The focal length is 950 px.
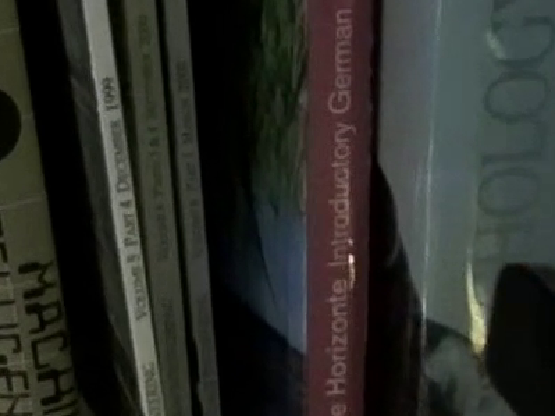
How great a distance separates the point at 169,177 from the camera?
27.7 cm

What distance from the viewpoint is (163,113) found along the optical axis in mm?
270

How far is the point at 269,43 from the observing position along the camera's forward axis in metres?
0.257

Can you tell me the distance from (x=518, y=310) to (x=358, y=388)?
0.372 ft

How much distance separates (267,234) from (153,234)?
33mm

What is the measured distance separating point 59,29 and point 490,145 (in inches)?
4.98

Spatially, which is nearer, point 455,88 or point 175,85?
point 455,88

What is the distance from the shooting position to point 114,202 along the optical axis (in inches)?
9.08

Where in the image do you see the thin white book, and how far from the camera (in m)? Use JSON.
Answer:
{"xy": [110, 125], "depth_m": 0.224}

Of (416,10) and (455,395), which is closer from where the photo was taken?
(416,10)

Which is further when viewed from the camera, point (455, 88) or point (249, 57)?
point (249, 57)

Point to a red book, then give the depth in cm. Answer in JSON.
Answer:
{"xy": [344, 99], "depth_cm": 24.6}

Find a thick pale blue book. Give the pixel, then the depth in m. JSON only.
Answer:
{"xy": [513, 99], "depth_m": 0.241}

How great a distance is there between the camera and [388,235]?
0.257 m

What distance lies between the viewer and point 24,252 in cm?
27.8

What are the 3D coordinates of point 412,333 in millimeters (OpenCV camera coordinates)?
(33, 32, 258)

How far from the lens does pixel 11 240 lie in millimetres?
276

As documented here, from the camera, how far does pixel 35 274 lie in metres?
0.282

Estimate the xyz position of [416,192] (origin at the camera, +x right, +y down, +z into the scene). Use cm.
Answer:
(3.2, -0.4, 24.8)

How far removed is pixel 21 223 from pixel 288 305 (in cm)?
8.1
